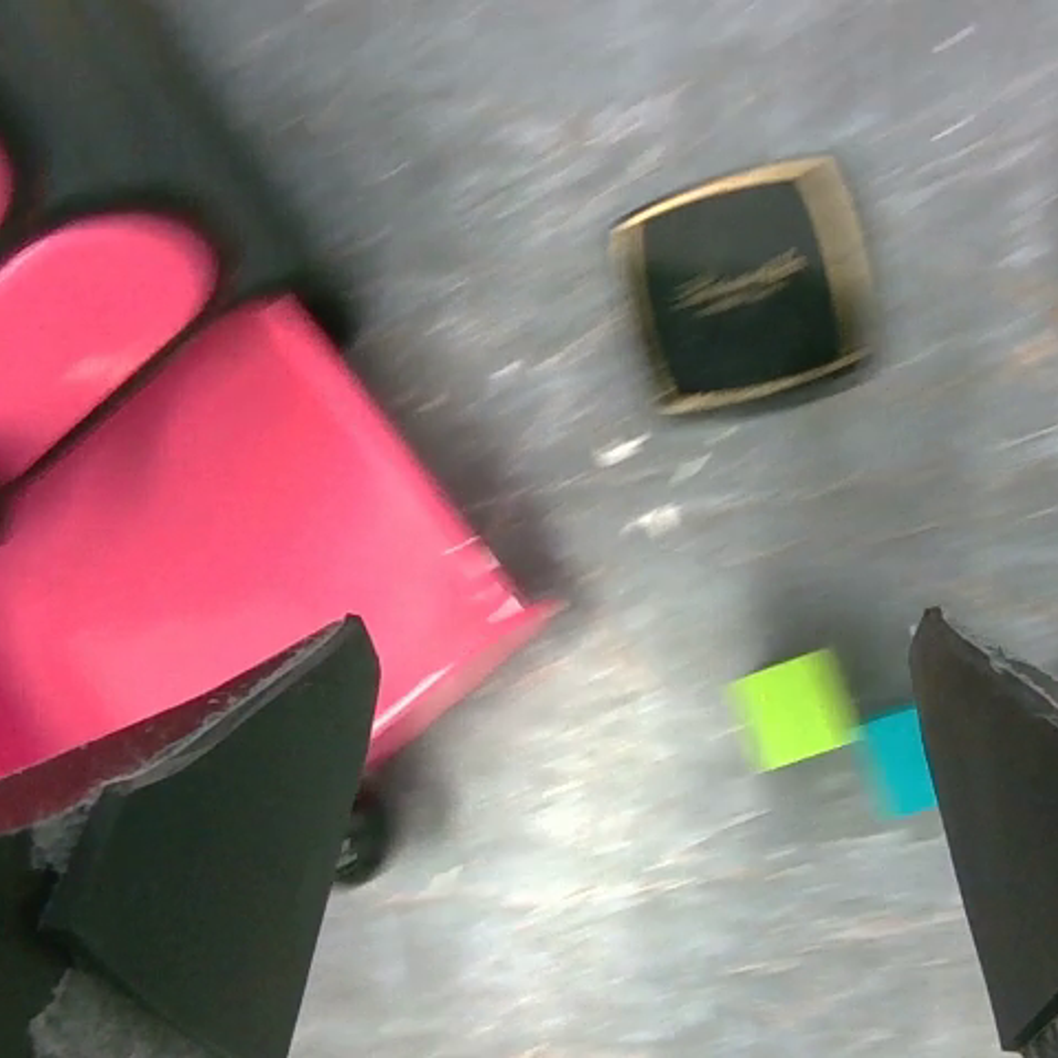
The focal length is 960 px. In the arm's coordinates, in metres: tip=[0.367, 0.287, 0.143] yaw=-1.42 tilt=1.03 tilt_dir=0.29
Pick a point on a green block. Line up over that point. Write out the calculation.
Green block: at (799, 710)
Spot straight below the gripper: (753, 645)
Gap right in the image ≈ 0.016 m
Gap up in the image ≈ -0.018 m
Image right, in the arm's axes = (cos(yaw), sin(yaw)) = (cos(-1.42), sin(-1.42)) = (0.150, -0.989)
Image up, in the arm's axes = (-sin(yaw), cos(yaw)) = (0.989, 0.150)
Move = gap right × image right + gap up × image up = 0.016 × (0.150, -0.989) + (-0.018) × (0.989, 0.150) = (-0.015, -0.019) m
New position = tip + move = (0.367, 0.287) + (-0.015, -0.019) = (0.352, 0.268) m
Distance to move = √((-0.015)² + (-0.019)²) = 0.024 m
Lined up before the move (within 0.02 m)? 0.024 ≥ 0.02, so no
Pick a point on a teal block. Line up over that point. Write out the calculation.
Teal block: at (898, 763)
Spot straight below the gripper: (753, 645)
Gap right in the image ≈ 0.040 m
Gap up in the image ≈ -0.030 m
Image right, in the arm's axes = (cos(yaw), sin(yaw)) = (cos(-1.42), sin(-1.42)) = (0.150, -0.989)
Image up, in the arm's axes = (-sin(yaw), cos(yaw)) = (0.989, 0.150)
Move = gap right × image right + gap up × image up = 0.040 × (0.150, -0.989) + (-0.030) × (0.989, 0.150) = (-0.024, -0.044) m
New position = tip + move = (0.367, 0.287) + (-0.024, -0.044) = (0.343, 0.243) m
Distance to move = √((-0.024)² + (-0.044)²) = 0.050 m
Lined up before the move (within 0.02 m)? 0.050 ≥ 0.02, so no
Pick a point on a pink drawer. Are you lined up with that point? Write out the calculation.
Pink drawer: at (195, 552)
Spot straight below the gripper: (753, 645)
Gap right in the image ≈ -0.183 m
Gap up in the image ≈ 0.031 m
Image right, in the arm's axes = (cos(yaw), sin(yaw)) = (cos(-1.42), sin(-1.42)) = (0.150, -0.989)
Image up, in the arm's axes = (-sin(yaw), cos(yaw)) = (0.989, 0.150)
Move = gap right × image right + gap up × image up = -0.183 × (0.150, -0.989) + 0.031 × (0.989, 0.150) = (0.003, 0.186) m
New position = tip + move = (0.367, 0.287) + (0.003, 0.186) = (0.370, 0.473) m
Distance to move = √(0.003² + 0.186²) = 0.186 m
Lined up (within 0.02 m)? 0.186 ≥ 0.02, so no
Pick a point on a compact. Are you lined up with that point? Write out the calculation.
Compact: at (746, 281)
Spot straight below the gripper: (753, 645)
Gap right in the image ≈ 0.003 m
Gap up in the image ≈ 0.100 m
Image right, in the arm's axes = (cos(yaw), sin(yaw)) = (cos(-1.42), sin(-1.42)) = (0.150, -0.989)
Image up, in the arm's axes = (-sin(yaw), cos(yaw)) = (0.989, 0.150)
Move = gap right × image right + gap up × image up = 0.003 × (0.150, -0.989) + 0.100 × (0.989, 0.150) = (0.099, 0.012) m
New position = tip + move = (0.367, 0.287) + (0.099, 0.012) = (0.466, 0.299) m
Distance to move = √(0.099² + 0.012²) = 0.100 m
Lined up (within 0.02 m)? 0.100 ≥ 0.02, so no
